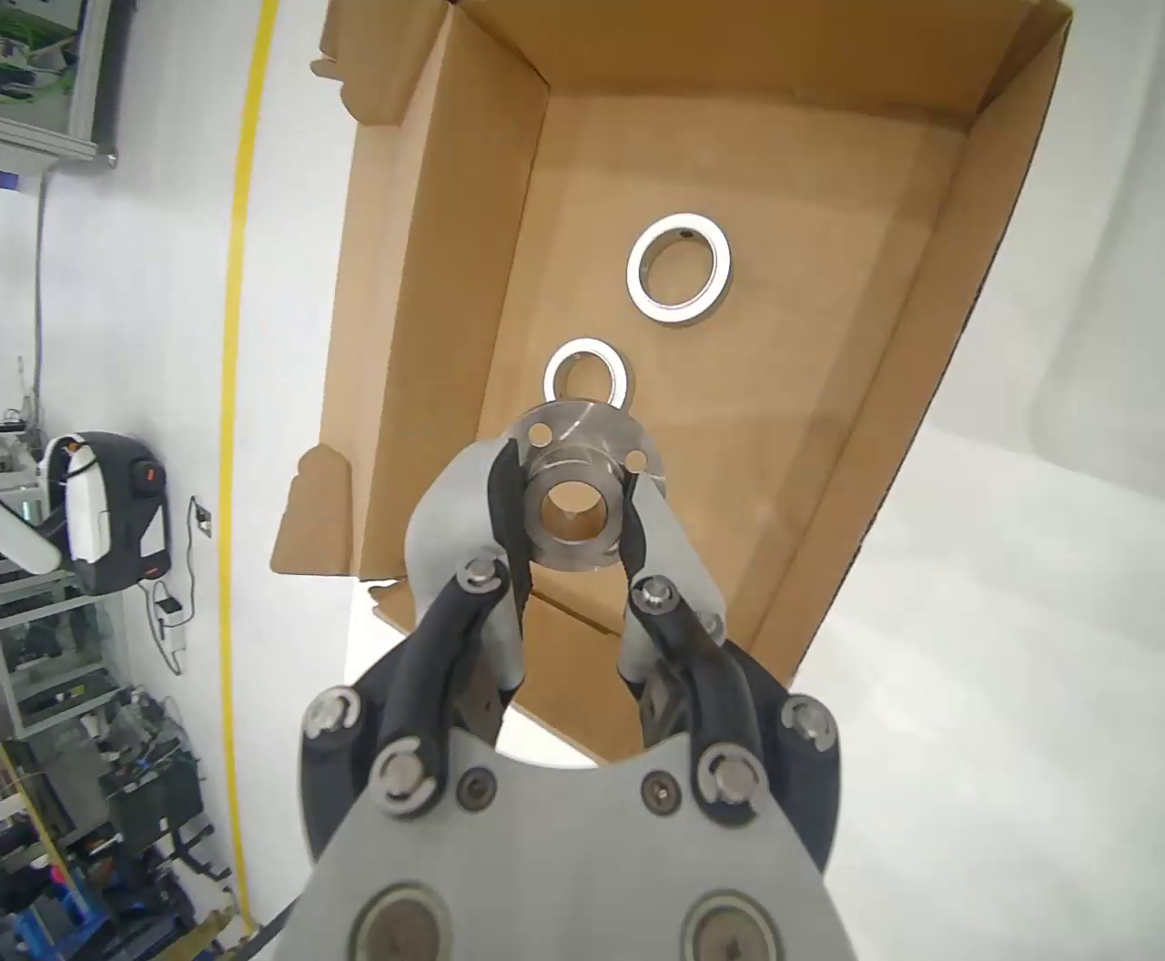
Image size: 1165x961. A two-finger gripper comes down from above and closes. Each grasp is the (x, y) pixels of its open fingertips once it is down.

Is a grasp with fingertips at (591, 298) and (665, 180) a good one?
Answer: No

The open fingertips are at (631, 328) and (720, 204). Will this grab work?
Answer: Yes

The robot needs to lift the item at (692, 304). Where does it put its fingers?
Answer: [[623, 322], [742, 217]]

